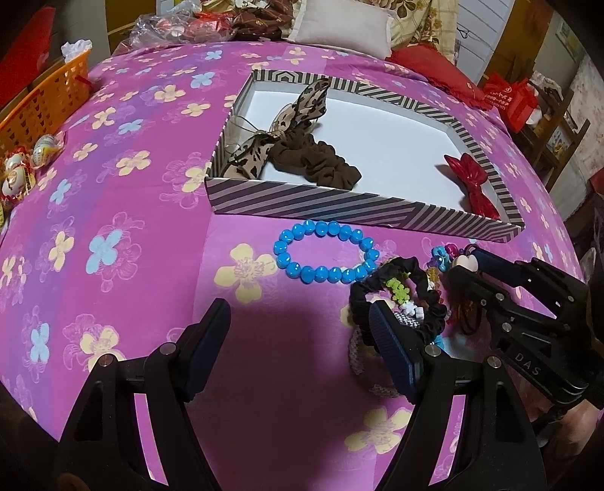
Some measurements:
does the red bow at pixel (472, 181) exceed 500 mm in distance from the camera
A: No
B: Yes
A
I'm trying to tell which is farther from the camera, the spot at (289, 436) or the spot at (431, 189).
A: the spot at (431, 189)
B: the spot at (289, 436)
A
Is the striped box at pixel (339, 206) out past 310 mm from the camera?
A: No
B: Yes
A
